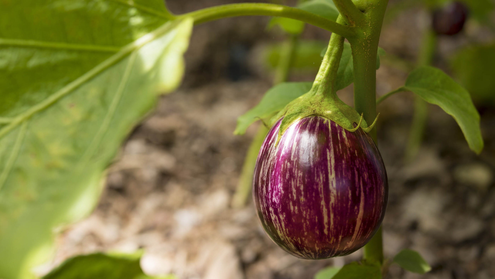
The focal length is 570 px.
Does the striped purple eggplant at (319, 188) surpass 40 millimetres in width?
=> yep
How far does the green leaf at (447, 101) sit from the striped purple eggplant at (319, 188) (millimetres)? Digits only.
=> 114
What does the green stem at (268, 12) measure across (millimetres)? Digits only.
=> 6
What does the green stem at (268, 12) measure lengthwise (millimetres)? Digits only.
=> 98
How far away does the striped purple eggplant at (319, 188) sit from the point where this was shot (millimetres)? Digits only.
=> 300
